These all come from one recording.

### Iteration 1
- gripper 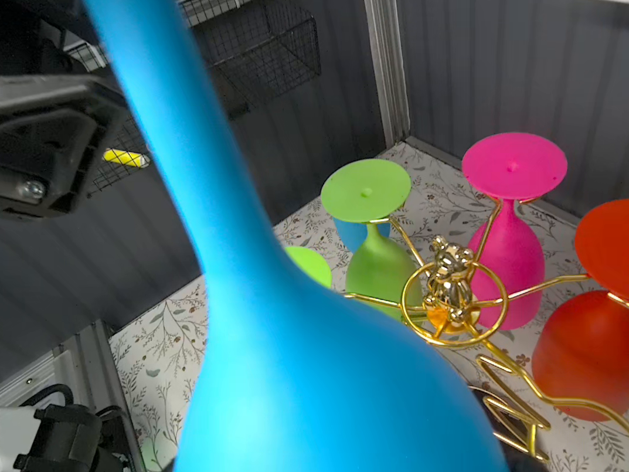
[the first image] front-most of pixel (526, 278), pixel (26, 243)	pixel (526, 278)
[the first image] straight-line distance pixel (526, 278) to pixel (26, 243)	71.1 cm

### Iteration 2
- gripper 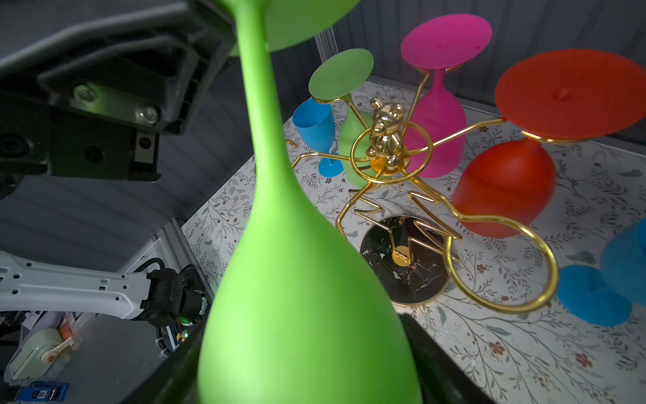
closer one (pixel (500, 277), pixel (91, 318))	pixel (500, 277)
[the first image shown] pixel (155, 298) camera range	82.5 cm
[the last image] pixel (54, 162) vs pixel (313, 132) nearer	pixel (54, 162)
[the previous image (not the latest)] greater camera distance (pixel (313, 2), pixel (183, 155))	pixel (313, 2)
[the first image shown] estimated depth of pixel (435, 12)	69.5 cm
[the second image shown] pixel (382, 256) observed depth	42.0 cm
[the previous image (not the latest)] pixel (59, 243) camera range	68.8 cm
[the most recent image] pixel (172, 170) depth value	65.2 cm
